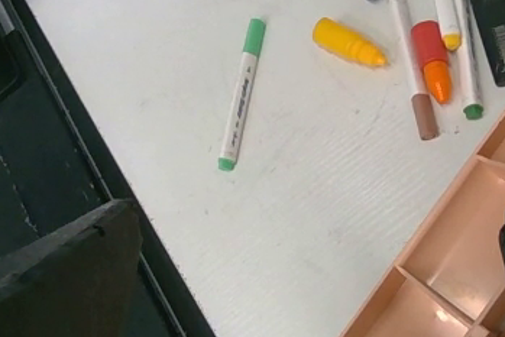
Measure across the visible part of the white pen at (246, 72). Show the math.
Actual span ≈ 12.2 cm
Edge pixels: (225, 170), (259, 19)
Apparent span = √((259 − 225)² + (170 − 19)²) = 155 px
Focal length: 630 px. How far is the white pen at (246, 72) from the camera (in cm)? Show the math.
Distance from the camera = focal length × actual span ÷ apparent span = 630 × 12.2 ÷ 155 = 49.6 cm
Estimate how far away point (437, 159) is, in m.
0.410
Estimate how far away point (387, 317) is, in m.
0.375
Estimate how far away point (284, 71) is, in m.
0.473
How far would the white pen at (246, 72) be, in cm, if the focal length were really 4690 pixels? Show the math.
Distance from the camera = focal length × actual span ÷ apparent span = 4690 × 12.2 ÷ 155 = 369.1 cm
